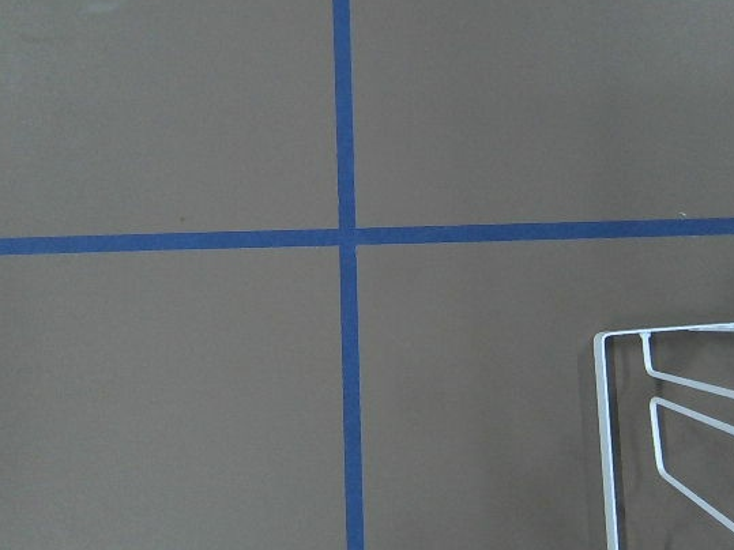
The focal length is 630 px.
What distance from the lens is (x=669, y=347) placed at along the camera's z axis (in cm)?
36.1

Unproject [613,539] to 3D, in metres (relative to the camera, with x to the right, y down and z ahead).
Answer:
(0.140, 0.150, 0.351)

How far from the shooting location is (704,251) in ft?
1.199

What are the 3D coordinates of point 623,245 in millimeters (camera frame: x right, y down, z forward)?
(150, -17, 367)

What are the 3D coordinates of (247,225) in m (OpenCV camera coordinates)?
(-0.070, -0.029, 0.373)

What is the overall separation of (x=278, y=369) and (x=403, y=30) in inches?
8.39

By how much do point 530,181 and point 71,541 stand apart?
33.6 cm

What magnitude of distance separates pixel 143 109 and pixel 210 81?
0.043 m

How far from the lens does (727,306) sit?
362 millimetres

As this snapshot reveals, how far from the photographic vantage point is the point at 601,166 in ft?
1.215

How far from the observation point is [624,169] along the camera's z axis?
37.0cm

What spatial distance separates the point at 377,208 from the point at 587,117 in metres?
0.135

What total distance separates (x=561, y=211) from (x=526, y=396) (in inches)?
4.33

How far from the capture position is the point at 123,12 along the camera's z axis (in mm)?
383

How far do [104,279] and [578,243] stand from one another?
0.277 meters

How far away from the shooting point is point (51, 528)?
0.361 metres

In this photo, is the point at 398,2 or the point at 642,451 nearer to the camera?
the point at 642,451

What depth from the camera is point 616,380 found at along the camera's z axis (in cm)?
36.0

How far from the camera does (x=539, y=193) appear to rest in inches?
14.57

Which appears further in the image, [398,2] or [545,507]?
[398,2]
